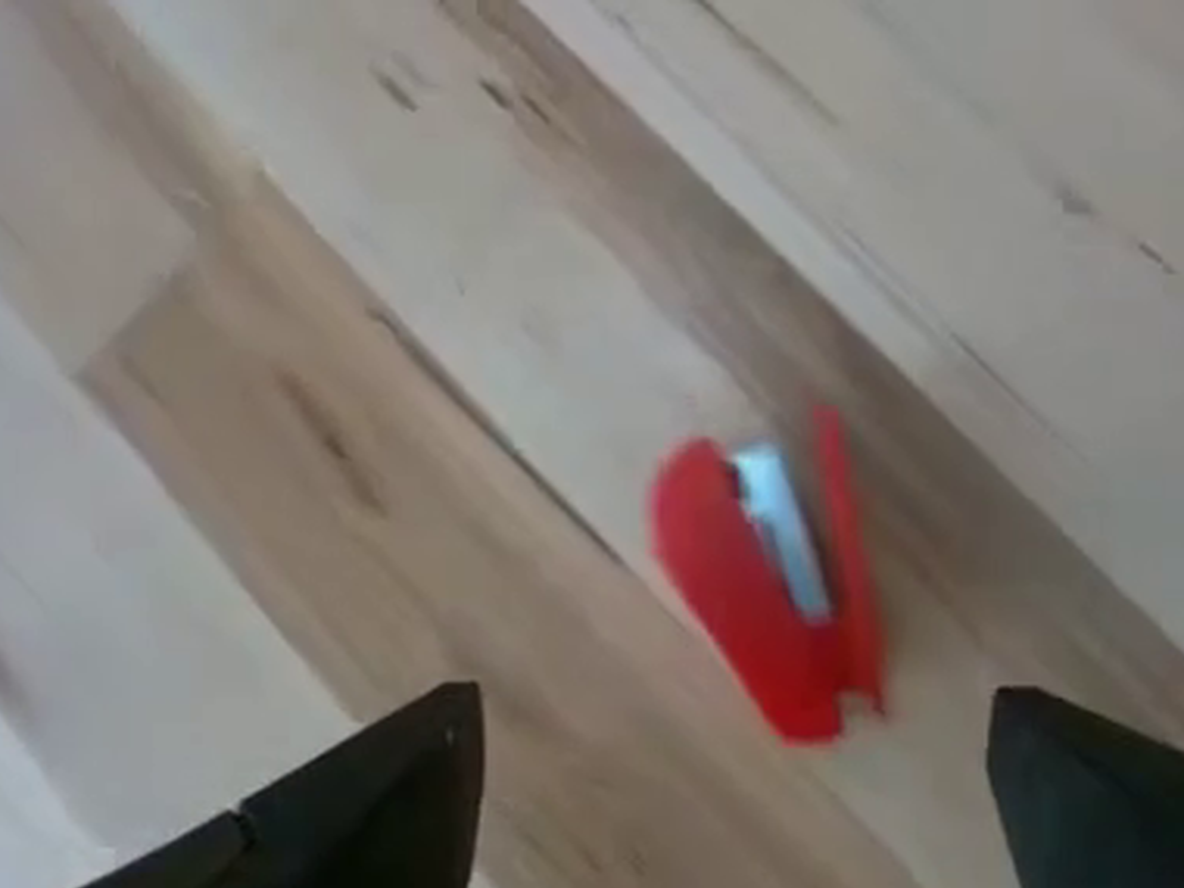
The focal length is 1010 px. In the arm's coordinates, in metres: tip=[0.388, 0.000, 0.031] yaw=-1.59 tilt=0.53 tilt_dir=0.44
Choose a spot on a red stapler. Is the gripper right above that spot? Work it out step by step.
Red stapler: at (764, 574)
Spot straight below the gripper: (785, 739)
Error right in the image ≈ -0.001 m
Error up in the image ≈ 0.019 m
Image right, in the arm's axes = (cos(yaw), sin(yaw)) = (cos(-1.59), sin(-1.59)) = (-0.019, -1.000)
Image up, in the arm's axes = (-sin(yaw), cos(yaw)) = (1.000, -0.019)
Move = error right × image right + error up × image up = -0.001 × (-0.019, -1.000) + 0.019 × (1.000, -0.019) = (0.019, 0.001) m
Target = tip + move = (0.388, 0.000) + (0.019, 0.001) = (0.407, 0.001) m
Distance to move = √(0.019² + 0.001²) = 0.019 m
Lined up (within 0.02 m)? 0.019 < 0.02, so yes
